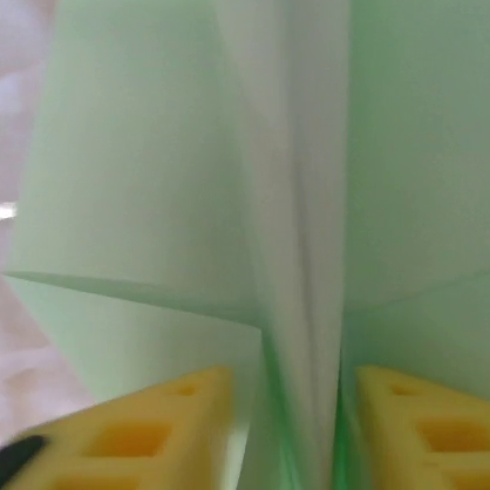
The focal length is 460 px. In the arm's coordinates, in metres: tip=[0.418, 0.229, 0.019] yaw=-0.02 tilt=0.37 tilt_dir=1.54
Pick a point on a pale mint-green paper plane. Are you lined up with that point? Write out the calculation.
Pale mint-green paper plane: pixel (304, 163)
Spot straight below the gripper: (295, 387)
Error right in the image ≈ 0.002 m
Error up in the image ≈ 0.045 m
Image right, in the arm's axes = (cos(yaw), sin(yaw)) = (cos(-0.02), sin(-0.02)) = (1.000, -0.020)
Image up, in the arm's axes = (-sin(yaw), cos(yaw)) = (0.020, 1.000)
Move = error right × image right + error up × image up = 0.002 × (1.000, -0.020) + 0.045 × (0.020, 1.000) = (0.003, 0.045) m
New position = tip + move = (0.418, 0.229) + (0.003, 0.045) = (0.421, 0.274) m
Length of the move = √(0.003² + 0.045²) = 0.045 m
Lined up (within 0.02 m)? 0.045 ≥ 0.02, so no
